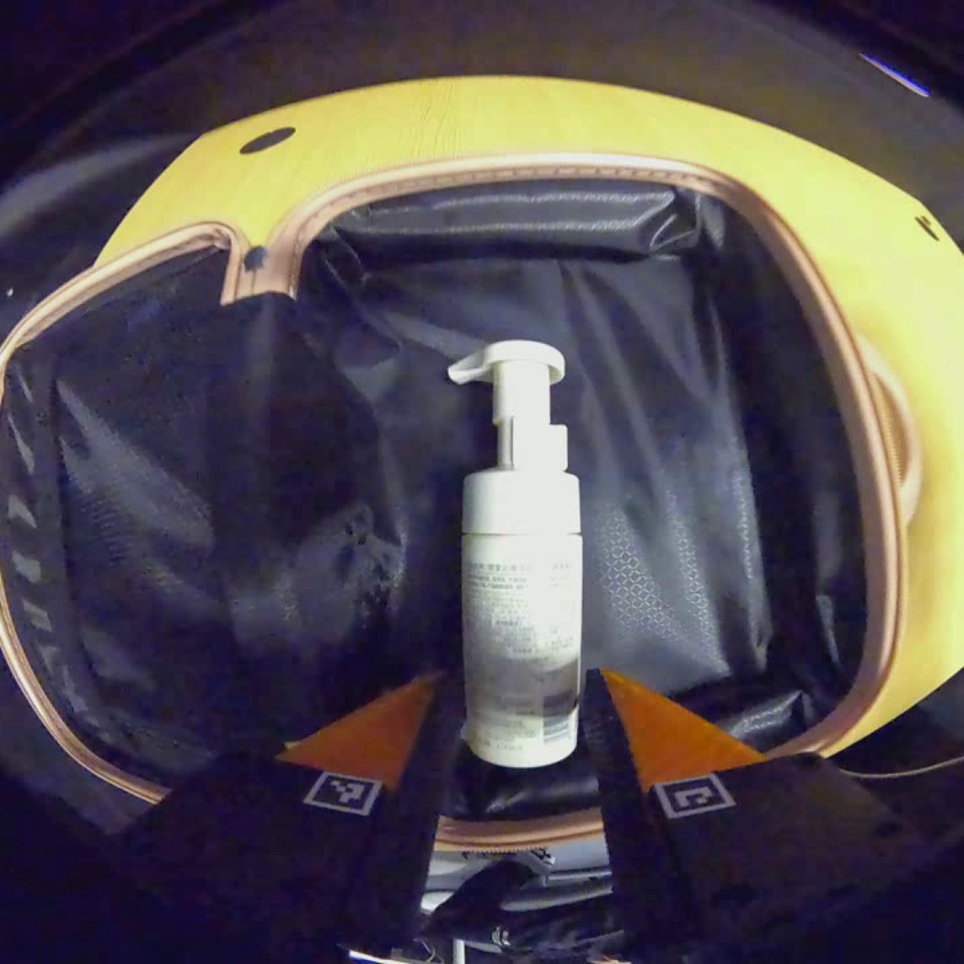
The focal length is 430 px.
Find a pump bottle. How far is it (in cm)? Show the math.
Location: (520, 589)
Edge pixels: (462, 557), (583, 552)
Size in the image = √((583 − 462)² + (557 − 552)²) = 121 px
Physical size ≈ 3.8 cm
Distance = focal length × physical size ÷ size in the image = 430 × 3.8 ÷ 121 = 13.5 cm
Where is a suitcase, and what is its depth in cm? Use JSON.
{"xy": [882, 442], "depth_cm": 13.1}
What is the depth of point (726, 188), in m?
0.149
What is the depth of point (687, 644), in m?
0.183
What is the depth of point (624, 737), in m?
0.091
